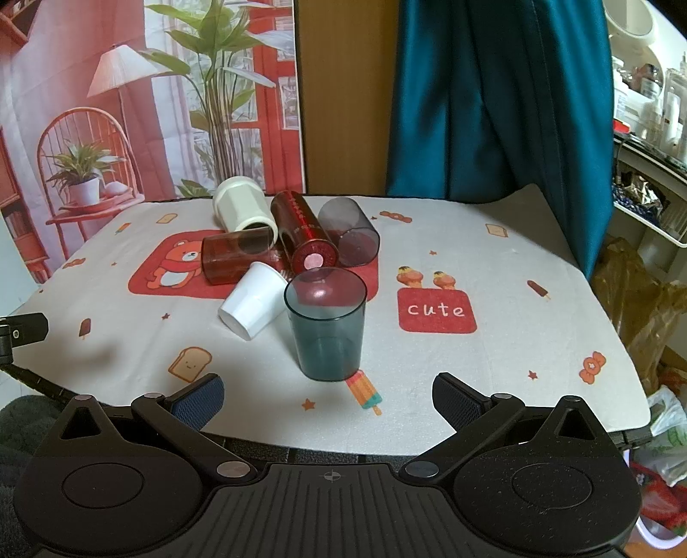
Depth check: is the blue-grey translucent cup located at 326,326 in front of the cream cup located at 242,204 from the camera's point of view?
Yes

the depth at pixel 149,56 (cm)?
Roughly 53.7cm

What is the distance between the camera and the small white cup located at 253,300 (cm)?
Roughly 32.1cm

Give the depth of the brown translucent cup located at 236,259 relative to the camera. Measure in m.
Roughly 0.382m

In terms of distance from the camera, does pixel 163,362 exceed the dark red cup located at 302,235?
No

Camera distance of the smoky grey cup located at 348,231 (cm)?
Roughly 40.0cm

